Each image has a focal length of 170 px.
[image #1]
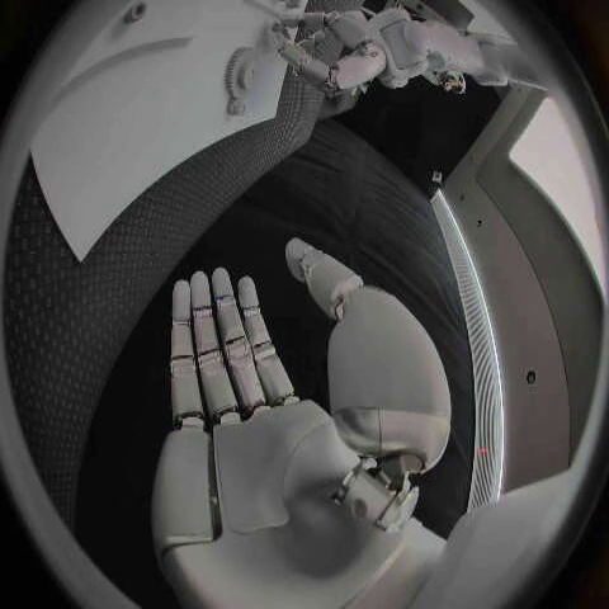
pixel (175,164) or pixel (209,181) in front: Pixel (175,164)
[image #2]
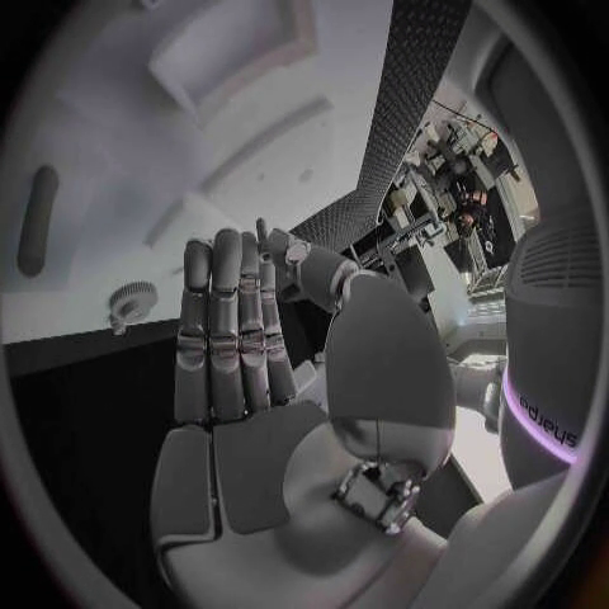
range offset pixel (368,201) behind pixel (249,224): 13.4 centimetres
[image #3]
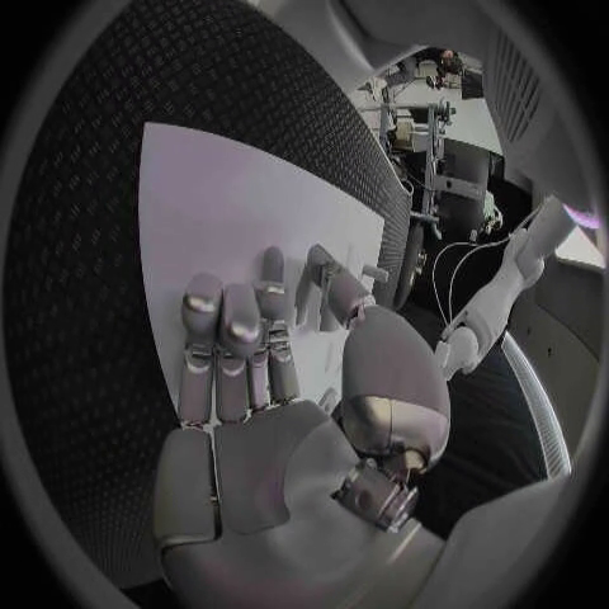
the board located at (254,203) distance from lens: 11.1 centimetres
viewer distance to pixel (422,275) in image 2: 98.9 centimetres
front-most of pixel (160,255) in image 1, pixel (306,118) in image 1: Pixel (160,255) in image 1
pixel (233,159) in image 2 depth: 10.1 centimetres
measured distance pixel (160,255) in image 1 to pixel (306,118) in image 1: 57.1 centimetres
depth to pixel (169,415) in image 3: 9.9 centimetres
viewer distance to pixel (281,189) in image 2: 16.0 centimetres
